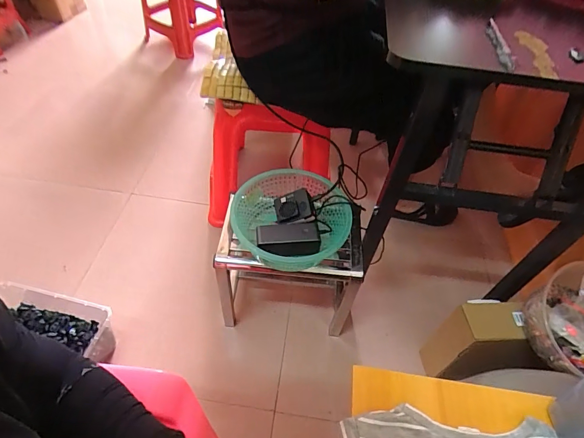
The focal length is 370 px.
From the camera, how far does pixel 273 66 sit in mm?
798

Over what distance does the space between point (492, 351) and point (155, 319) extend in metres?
0.844

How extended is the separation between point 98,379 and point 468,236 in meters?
1.198

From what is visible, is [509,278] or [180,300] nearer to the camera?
[509,278]

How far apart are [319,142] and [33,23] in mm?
1945

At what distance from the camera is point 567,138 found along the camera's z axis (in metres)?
0.596

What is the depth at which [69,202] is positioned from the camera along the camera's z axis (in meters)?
1.263

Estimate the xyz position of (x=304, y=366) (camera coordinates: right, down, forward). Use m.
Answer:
(0.035, 0.393, 0.975)

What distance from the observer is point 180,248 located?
1.217m

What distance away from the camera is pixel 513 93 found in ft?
4.033

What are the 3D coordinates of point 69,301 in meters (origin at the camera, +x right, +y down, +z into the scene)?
(-0.529, 0.195, 0.870)

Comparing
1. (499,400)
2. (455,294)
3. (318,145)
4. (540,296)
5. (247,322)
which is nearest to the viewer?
(499,400)

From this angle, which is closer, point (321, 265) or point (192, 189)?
point (321, 265)

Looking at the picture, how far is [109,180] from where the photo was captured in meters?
1.832

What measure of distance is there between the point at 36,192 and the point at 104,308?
0.668m

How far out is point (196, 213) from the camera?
1.280m

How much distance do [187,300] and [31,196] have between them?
2.299ft

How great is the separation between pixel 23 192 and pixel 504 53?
1.445 metres

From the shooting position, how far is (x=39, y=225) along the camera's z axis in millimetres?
1193

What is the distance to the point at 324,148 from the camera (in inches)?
54.68

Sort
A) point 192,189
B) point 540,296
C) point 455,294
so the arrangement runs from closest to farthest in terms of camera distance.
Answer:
point 540,296 → point 455,294 → point 192,189

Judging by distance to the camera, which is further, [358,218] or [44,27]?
[44,27]

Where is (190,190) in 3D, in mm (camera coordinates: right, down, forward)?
(-453, -126, 1639)
